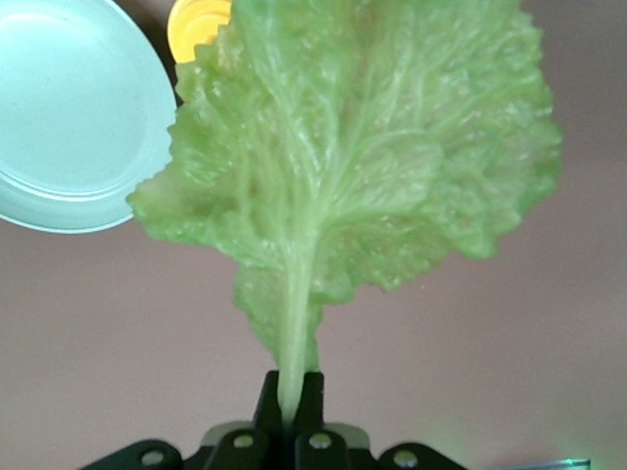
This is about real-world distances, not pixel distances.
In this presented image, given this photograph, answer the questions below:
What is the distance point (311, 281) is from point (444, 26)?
72 millimetres

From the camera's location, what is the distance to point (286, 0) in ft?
0.379

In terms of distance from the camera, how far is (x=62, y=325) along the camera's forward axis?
496 millimetres

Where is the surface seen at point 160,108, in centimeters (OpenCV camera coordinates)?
(-10.7, -8.9, 36.4)

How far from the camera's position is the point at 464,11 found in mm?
119

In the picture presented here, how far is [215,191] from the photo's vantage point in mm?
141

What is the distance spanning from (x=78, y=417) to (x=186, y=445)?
0.388 ft

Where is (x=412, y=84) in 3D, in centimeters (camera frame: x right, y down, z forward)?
(2.4, -3.6, 12.4)

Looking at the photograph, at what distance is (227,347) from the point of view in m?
0.502

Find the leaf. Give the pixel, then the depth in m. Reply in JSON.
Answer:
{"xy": [354, 120], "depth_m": 0.125}

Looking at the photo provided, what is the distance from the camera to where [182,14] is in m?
0.205

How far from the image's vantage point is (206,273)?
45.6cm

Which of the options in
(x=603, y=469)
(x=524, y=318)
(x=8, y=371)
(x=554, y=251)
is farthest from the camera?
(x=603, y=469)

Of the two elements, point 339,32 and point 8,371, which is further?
point 8,371

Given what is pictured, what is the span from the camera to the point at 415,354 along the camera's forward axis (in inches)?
19.54

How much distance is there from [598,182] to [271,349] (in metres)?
0.348

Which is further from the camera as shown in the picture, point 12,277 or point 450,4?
point 12,277

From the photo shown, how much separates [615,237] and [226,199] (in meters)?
0.391
